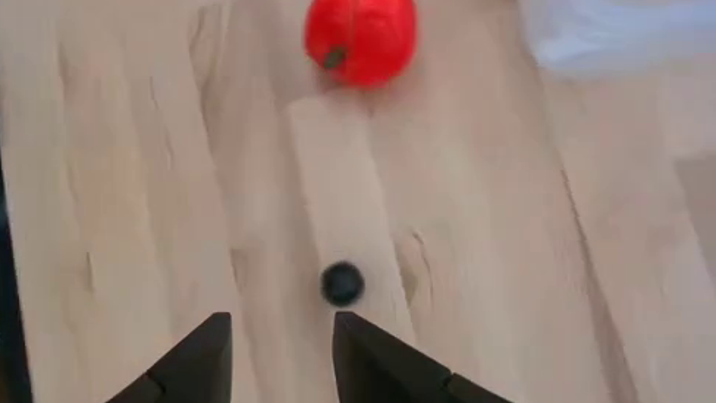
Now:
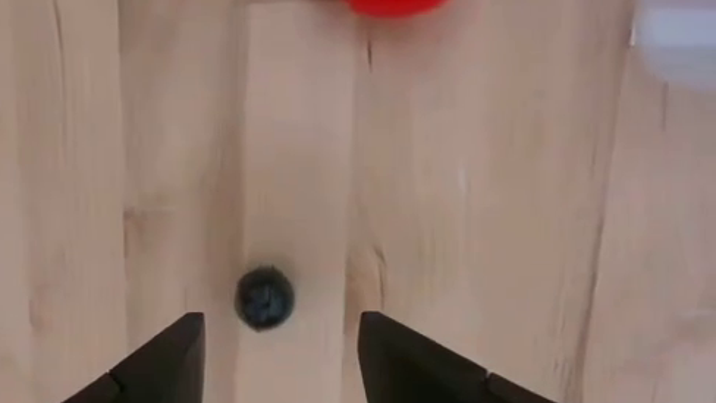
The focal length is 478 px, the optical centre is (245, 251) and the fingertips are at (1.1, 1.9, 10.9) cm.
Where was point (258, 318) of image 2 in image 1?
[341, 296]
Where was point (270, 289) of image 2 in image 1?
[344, 274]
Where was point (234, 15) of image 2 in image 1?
[280, 114]
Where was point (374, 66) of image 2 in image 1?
[377, 123]
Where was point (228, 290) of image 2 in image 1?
[314, 283]
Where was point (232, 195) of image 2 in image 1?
[303, 220]
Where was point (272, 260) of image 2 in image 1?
[342, 256]
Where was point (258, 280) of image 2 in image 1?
[335, 270]
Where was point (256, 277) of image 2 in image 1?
[333, 269]
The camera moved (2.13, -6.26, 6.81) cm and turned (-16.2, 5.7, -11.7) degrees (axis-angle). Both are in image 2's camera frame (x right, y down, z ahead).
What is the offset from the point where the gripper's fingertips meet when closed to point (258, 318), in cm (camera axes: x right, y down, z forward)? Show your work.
Match in image 1: (341, 296)
Lens distortion: small
With the camera's turn undone = (341, 296) rotated by (16.2, -5.7, 11.7) degrees = (296, 175)
Parallax in y = 175 − 318 = -143 px
Pixels from centre = 175 − 251 = -76 px
Depth = (focal length × move down − pixels from centre × move ahead) ÷ parallax = (478 × (-6.26) − (-76) × 6.81) ÷ (-143) = (-2992.28 − (-517.56)) ÷ (-143) = -2474.72 ÷ (-143) = 17.3 cm
Right of the camera = (x − centre x) × depth ÷ focal length = (258 − 245) × 17.3 ÷ 478 = 0.5 cm
Down from the camera = (y − centre y) × depth ÷ focal length = (318 − 251) × 17.3 ÷ 478 = 2.4 cm
From the fingertips = (right, down, depth) − fingertips = (0.5, 2.4, 17.3) − (1.1, 1.9, 10.9) = (-0.6, 0.5, 6.4) cm
Between the fingers? no
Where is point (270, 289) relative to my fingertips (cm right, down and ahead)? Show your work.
Match in image 1: (344, 274)
Lens distortion: small
With the camera's turn undone = (344, 274) rotated by (16.2, -5.7, 11.7) degrees = (304, 153)
Parallax in y = 153 − 289 = -136 px
Pixels from centre = 153 − 251 = -98 px
Depth = (focal length × move down − pixels from centre × move ahead) ÷ parallax = (478 × (-6.26) − (-98) × 6.81) ÷ (-136) = (-2992.28 − (-667.38)) ÷ (-136) = -2324.9 ÷ (-136) = 17.1 cm
Right of the camera = (x − centre x) × depth ÷ focal length = (270 − 245) × 17.1 ÷ 478 = 0.9 cm
Down from the camera = (y − centre y) × depth ÷ focal length = (289 − 251) × 17.1 ÷ 478 = 1.4 cm
From the fingertips = (right, down, depth) − fingertips = (0.9, 1.4, 17.1) − (1.1, 1.9, 10.9) = (-0.2, -0.5, 6.2) cm
Between the fingers? no
